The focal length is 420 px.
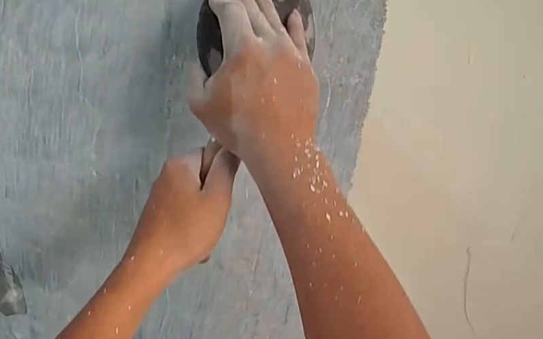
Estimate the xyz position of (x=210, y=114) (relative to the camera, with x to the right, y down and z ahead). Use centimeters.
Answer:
(-4.6, -4.3, 31.7)

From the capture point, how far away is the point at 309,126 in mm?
333

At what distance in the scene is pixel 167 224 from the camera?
307 millimetres

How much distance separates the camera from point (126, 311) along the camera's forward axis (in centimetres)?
26.9

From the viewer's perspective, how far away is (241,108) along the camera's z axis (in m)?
0.304

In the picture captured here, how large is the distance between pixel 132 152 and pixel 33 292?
1.036 feet

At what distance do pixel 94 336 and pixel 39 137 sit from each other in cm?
33.3

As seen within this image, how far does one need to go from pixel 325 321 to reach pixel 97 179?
0.351 metres

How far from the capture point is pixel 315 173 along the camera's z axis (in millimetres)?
309

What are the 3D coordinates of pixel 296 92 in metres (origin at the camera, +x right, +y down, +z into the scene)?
(0.020, -0.060, 0.316)

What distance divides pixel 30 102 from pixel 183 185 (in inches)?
11.62

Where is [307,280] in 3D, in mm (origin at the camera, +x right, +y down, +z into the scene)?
(26, 77, 285)

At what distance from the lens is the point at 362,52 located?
41.4 cm

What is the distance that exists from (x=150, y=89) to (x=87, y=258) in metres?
0.259

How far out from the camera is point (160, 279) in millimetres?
292

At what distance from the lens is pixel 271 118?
1.002 ft

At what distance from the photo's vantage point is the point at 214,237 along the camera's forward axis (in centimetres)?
32.0
